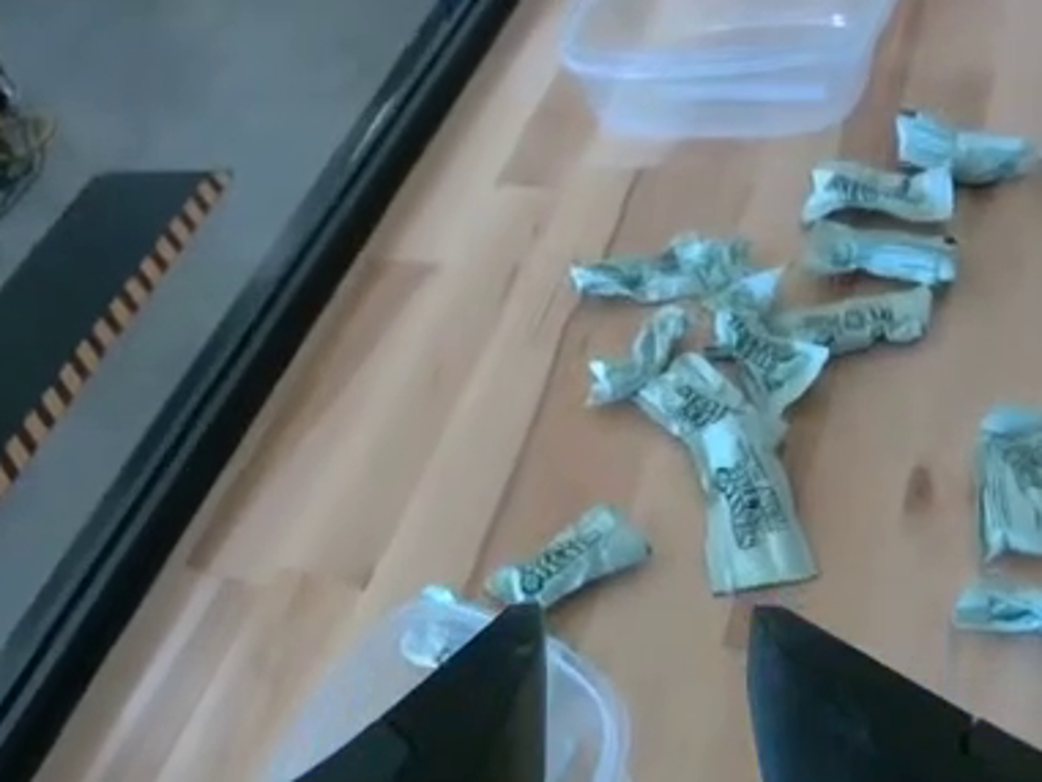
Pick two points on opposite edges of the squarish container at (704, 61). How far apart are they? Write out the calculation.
Real size ≈ 12.9 cm
Edge pixels: (567, 64), (868, 64)
Size in pixels = 868 - 567 = 301 px
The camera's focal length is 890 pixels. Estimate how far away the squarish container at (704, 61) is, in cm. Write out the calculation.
Distance from the camera = focal length * real size / size in pixels = 890 * 12.9 / 301 = 38.1 cm
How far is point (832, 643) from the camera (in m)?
0.094
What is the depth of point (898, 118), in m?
0.354
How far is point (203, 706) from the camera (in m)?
0.318
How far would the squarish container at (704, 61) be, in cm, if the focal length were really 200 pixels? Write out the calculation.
Distance from the camera = focal length * real size / size in pixels = 200 * 12.9 / 301 = 8.6 cm
